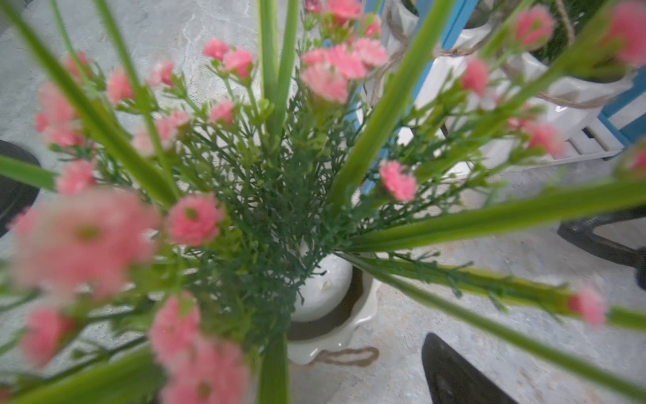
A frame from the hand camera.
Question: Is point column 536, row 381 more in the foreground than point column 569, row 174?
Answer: yep

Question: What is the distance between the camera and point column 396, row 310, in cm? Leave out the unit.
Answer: 17.2

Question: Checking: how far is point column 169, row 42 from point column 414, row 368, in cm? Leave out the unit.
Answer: 43.5

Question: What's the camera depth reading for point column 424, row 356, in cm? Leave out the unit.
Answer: 9.5

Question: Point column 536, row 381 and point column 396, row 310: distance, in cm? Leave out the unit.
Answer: 10.2

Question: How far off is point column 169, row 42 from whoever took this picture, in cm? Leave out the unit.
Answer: 30.2

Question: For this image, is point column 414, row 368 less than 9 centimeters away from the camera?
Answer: nope

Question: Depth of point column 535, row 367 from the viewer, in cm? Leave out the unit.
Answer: 16.0

